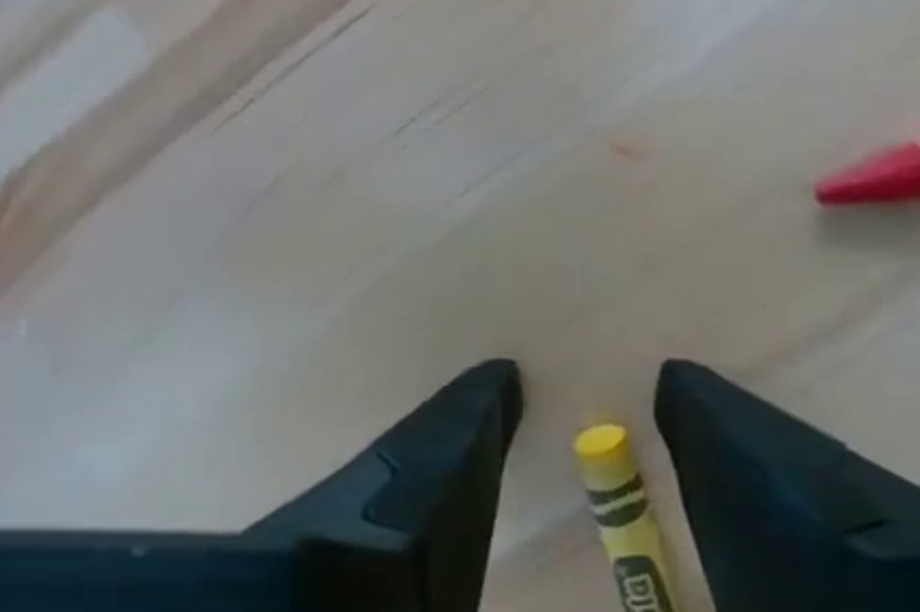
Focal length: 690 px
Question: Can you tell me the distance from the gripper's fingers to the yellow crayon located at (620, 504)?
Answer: It's 16 millimeters.

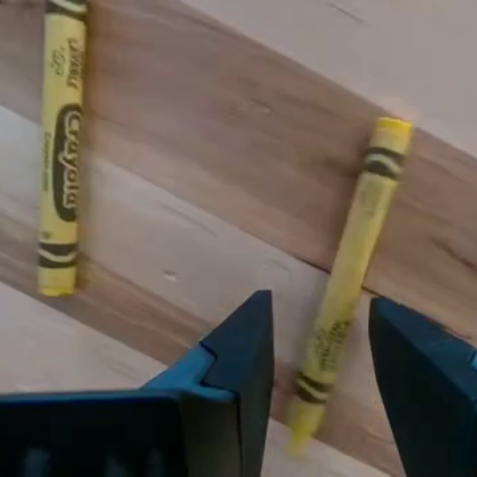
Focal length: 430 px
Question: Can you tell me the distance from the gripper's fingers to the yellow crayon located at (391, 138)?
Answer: It's 45 millimeters.

